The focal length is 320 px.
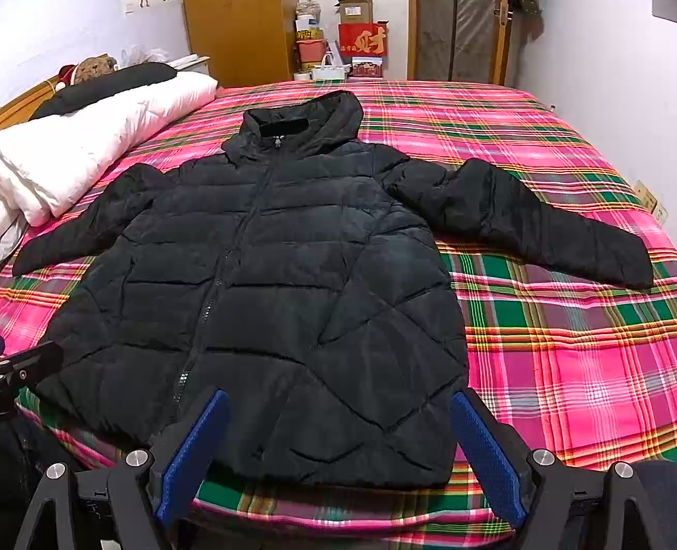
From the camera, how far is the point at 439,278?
32.2 cm

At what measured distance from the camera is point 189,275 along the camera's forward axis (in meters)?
0.350

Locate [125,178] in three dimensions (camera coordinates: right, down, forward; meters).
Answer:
(-0.407, -0.197, 0.496)

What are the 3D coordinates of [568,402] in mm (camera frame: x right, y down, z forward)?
(236, 122, 242)

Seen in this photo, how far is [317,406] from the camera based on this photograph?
0.774 feet

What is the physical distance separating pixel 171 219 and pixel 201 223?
63 mm

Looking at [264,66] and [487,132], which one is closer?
[487,132]

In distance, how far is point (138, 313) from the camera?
31.6 centimetres

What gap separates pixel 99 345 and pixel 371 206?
15.34 inches

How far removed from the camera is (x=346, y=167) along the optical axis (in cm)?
50.2

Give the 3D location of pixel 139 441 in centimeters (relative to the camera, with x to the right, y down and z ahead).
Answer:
(-18.3, 14.6, 21.8)

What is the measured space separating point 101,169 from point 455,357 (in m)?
0.974

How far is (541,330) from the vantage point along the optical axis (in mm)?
305

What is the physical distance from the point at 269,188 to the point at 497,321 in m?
0.379

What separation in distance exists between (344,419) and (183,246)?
30.8 centimetres

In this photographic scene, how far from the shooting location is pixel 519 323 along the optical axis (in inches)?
12.40

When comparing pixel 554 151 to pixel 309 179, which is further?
pixel 554 151

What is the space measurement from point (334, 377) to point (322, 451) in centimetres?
6.4

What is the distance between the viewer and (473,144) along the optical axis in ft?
2.133

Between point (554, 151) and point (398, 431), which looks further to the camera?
point (554, 151)

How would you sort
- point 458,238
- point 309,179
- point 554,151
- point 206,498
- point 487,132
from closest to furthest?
point 206,498
point 458,238
point 309,179
point 554,151
point 487,132

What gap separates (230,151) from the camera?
1.861 ft

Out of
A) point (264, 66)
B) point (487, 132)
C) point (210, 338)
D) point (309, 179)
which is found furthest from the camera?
point (264, 66)
